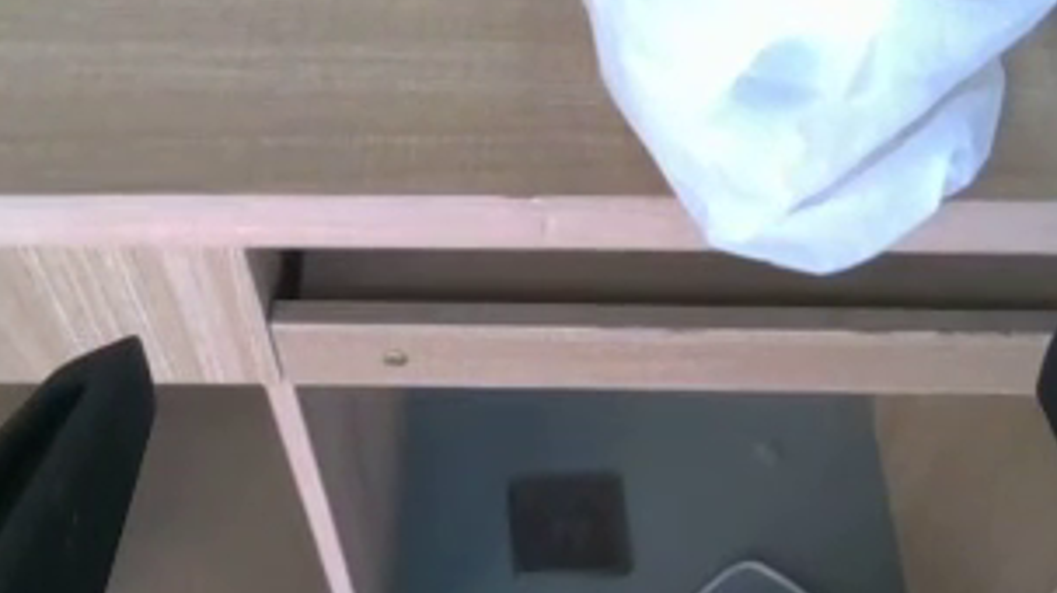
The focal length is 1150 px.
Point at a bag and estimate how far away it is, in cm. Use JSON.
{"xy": [800, 64], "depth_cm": 32.9}
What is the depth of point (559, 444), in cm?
114.9
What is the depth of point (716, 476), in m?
1.129
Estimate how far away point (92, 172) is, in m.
0.418
